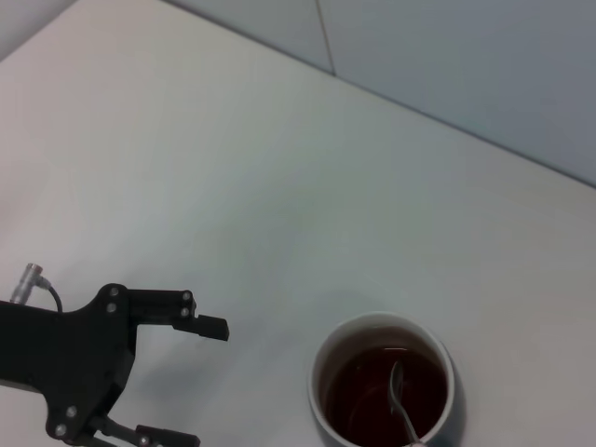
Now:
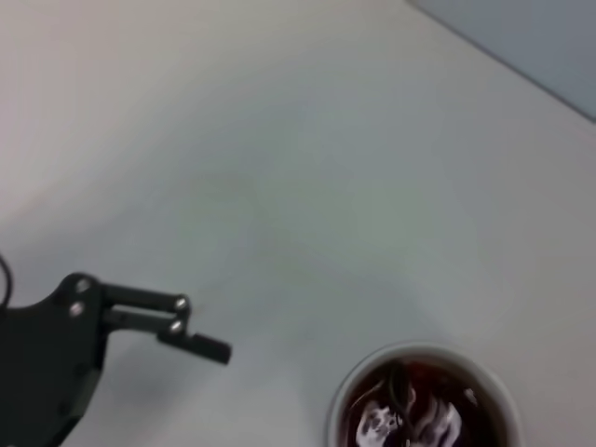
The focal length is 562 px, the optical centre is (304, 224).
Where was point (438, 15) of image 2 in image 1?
[375, 89]
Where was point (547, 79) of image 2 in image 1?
[464, 124]
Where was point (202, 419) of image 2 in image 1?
[219, 423]
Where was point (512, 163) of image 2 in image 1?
[445, 190]
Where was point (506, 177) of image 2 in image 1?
[441, 201]
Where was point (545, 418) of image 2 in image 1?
[492, 382]
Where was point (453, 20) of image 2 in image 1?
[387, 91]
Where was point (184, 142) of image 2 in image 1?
[188, 212]
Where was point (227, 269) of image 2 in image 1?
[229, 303]
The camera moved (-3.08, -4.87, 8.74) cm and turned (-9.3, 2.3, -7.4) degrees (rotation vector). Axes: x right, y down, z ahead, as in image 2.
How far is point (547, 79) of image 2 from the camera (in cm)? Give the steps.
Match in image 1: (464, 124)
Lens distortion: small
Without the rotation = (464, 124) rotated by (9.3, -2.3, 7.4) degrees = (464, 49)
Disparity in x = 464 − 547 = -83 px
Pixels from centre = 464 − 304 = 160 px
Depth = (focal length × move right − pixels from centre × move ahead) ÷ disparity = (562 × (-3.08) − 160 × 8.74) ÷ (-83) = (-1730.96 − 1398.4) ÷ (-83) = -3129.36 ÷ (-83) = 37.7 cm
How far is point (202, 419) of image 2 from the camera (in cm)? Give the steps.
Match in image 1: (219, 423)
Lens distortion: small
Without the rotation = (219, 423) rotated by (9.3, -2.3, 7.4) degrees = (181, 313)
Disparity in y = 313 − 419 = -106 px
Pixels from centre = 313 − 224 = 89 px
Depth = (focal length × move down − pixels from centre × move ahead) ÷ disparity = (562 × (-4.87) − 89 × 8.74) ÷ (-106) = (-2736.94 − 777.86) ÷ (-106) = -3514.8 ÷ (-106) = 33.2 cm
